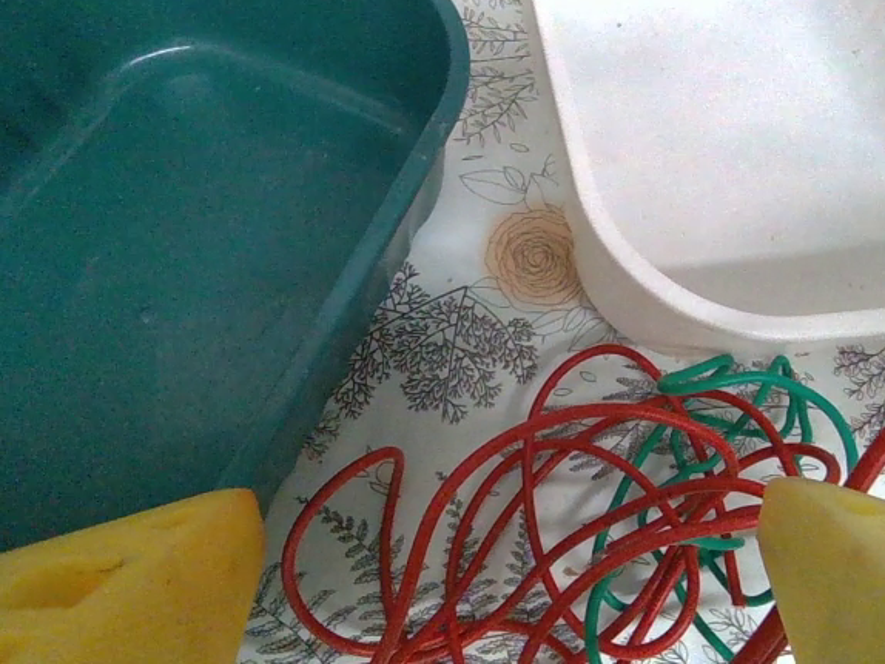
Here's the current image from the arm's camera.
Question: To move the teal bin at pixel column 232, row 97 toward the middle of the image, do I slide it right or left?
Answer: right

Question: Hit the teal bin at pixel column 232, row 97 from its left side, as seen in the image: would it move toward the picture's middle?
Answer: yes

